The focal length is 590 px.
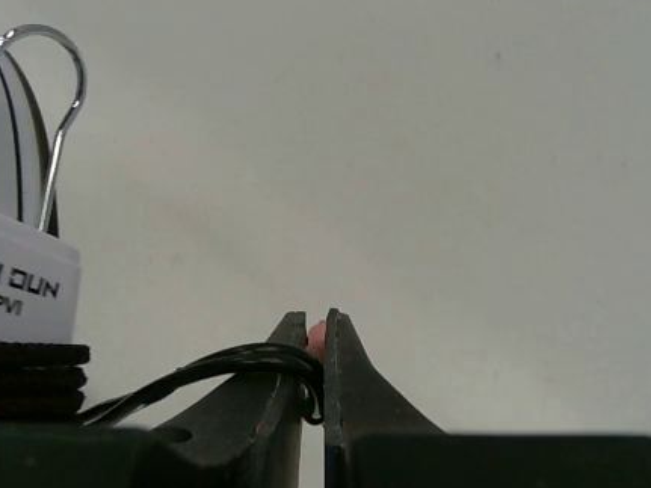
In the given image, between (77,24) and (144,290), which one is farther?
(77,24)

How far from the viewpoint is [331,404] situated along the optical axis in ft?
0.29

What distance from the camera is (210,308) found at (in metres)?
0.41

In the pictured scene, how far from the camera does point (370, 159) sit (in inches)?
18.44

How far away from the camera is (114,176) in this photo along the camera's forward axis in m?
0.48

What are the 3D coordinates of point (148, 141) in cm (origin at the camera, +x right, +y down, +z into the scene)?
(-14.7, -8.5, 49.8)

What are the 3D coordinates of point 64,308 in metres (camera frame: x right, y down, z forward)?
(-0.062, 0.016, 0.142)

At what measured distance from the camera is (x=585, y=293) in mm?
388

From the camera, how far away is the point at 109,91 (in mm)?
537

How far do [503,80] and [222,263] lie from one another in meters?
0.28

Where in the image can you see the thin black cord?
[215, 370]

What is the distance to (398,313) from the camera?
39.2 cm

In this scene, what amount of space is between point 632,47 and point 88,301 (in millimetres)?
496

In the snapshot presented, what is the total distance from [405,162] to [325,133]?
0.07 metres

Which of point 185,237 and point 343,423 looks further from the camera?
point 185,237

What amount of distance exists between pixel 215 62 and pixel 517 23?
0.922ft

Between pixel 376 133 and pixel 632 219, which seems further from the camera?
pixel 376 133

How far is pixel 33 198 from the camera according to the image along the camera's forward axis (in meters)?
0.14
